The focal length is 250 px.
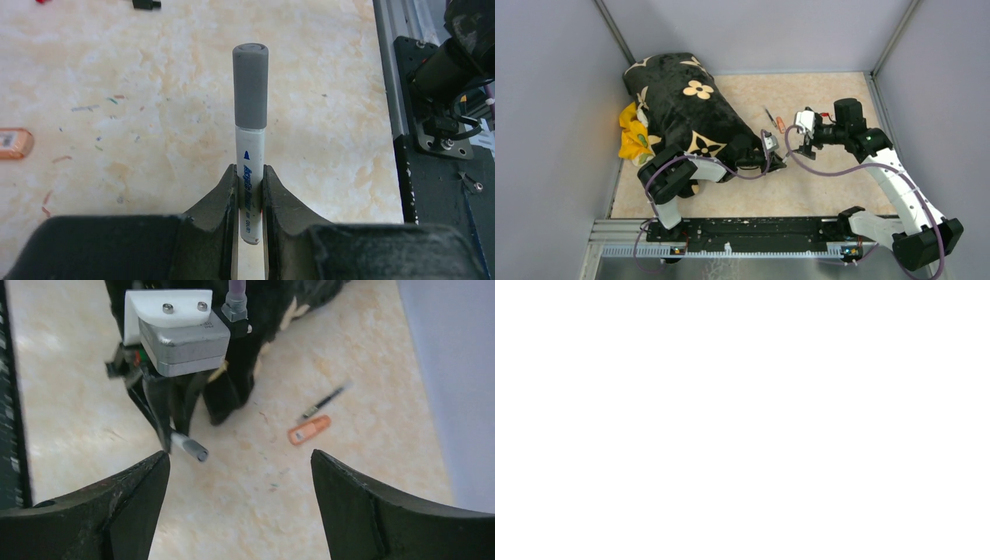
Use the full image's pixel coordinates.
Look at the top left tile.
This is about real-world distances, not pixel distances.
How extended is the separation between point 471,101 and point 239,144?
0.404 metres

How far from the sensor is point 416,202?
0.258m

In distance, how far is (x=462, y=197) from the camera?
0.266 meters

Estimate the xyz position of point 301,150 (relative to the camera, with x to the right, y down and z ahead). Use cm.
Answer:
(5.2, 1.1, 26.5)

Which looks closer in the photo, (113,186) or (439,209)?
(113,186)

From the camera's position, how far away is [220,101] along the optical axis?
0.909 feet

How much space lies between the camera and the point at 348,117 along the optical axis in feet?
0.978

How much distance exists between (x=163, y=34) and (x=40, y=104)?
15.3cm

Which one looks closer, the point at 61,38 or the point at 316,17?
the point at 61,38

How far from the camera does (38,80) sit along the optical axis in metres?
0.251

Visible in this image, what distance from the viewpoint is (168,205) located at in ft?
0.710

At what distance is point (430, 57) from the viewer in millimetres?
302

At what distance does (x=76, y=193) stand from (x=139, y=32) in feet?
0.662

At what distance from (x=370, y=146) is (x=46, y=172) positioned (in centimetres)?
31.7

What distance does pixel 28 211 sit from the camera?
196 millimetres

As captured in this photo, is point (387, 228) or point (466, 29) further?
point (466, 29)

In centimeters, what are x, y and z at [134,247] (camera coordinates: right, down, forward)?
(-1.5, 1.3, 3.1)
